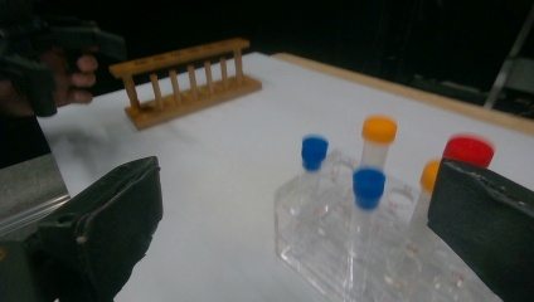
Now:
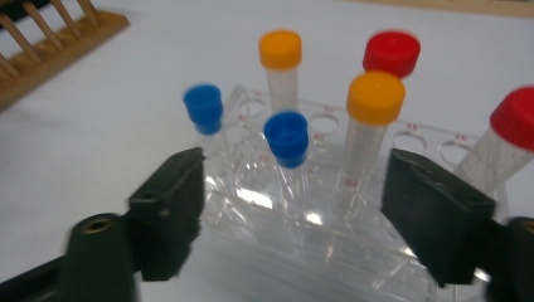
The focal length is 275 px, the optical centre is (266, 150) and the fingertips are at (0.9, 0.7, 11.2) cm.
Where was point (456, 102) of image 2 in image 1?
out of view
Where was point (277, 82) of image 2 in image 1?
[370, 152]
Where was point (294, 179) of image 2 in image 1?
[364, 223]
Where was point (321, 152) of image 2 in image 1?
[390, 227]
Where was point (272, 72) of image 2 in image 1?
[368, 143]
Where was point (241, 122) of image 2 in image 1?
[331, 176]
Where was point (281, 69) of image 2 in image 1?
[376, 143]
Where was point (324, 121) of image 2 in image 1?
[401, 197]
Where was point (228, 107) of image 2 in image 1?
[327, 160]
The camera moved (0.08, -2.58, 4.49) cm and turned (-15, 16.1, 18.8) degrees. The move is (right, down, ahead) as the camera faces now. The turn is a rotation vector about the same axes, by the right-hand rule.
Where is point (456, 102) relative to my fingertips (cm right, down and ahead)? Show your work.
Same point in image 1: out of view, so can't triangulate
Estimated depth ≈ 25.9 cm
Right of the camera ≈ 18.1 cm
Down from the camera ≈ -4.6 cm
Offset = (right, down, depth) − fingertips = (18.1, -4.6, 25.9) − (0.9, 0.7, 11.2) = (17.2, -5.3, 14.7) cm
Is that point where the fingertips would close? no
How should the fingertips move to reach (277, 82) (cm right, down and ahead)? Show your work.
Same point in image 1: (370, 152)
Lens distortion: small
Corrected for the turn = (370, 152) rotated by (15, -16.1, -18.8) degrees = (275, 60)
Disparity in y = 60 − 82 = -22 px
Pixels from centre = 60 − 150 = -90 px
Depth = (focal length × move down − pixels from centre × move ahead) / disparity = (275 × (-2.58) − (-90) × 4.49) / (-22) = (-709.5 − (-404.1)) / (-22) = -305.4 / (-22) = 13.9 cm
Right of the camera = (x − centre x) × depth / focal length = (277 − 266) × 13.9 / 275 = 0.6 cm
Down from the camera = (y − centre y) × depth / focal length = (82 − 150) × 13.9 / 275 = -3.4 cm
Offset = (right, down, depth) − fingertips = (0.6, -3.4, 13.9) − (0.9, 0.7, 11.2) = (-0.3, -4.1, 2.7) cm
Is that point where the fingertips would close? no
